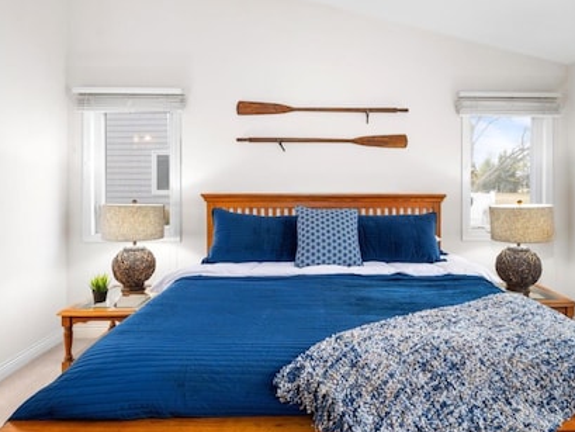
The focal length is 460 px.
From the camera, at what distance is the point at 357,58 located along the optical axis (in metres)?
3.81

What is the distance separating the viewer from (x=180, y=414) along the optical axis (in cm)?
147

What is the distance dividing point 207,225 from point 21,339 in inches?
59.9

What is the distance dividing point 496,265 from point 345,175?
1.39 m

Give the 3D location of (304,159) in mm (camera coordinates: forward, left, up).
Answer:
(3894, -149, 481)

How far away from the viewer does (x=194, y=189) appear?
3951mm

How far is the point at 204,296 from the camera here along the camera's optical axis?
7.68ft

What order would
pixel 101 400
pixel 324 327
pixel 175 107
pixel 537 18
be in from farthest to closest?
pixel 175 107
pixel 537 18
pixel 324 327
pixel 101 400

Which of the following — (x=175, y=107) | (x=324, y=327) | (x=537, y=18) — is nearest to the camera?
(x=324, y=327)

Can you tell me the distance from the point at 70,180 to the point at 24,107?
2.58 ft

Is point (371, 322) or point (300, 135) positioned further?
point (300, 135)

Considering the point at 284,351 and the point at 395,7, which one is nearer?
the point at 284,351

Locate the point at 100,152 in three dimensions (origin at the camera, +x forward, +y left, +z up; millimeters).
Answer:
(4113, 1614, 558)

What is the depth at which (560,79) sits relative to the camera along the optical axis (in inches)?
147

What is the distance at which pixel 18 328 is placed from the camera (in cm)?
348

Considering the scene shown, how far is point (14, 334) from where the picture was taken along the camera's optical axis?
3432mm

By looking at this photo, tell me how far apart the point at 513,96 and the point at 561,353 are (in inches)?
111

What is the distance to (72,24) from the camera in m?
3.90

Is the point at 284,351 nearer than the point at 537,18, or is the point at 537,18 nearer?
the point at 284,351

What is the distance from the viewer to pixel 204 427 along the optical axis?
1419mm

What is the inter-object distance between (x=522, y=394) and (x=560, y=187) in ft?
9.84

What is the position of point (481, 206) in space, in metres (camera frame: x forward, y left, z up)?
(3.95, -1.71, 0.09)

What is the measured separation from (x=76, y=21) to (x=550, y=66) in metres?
4.02
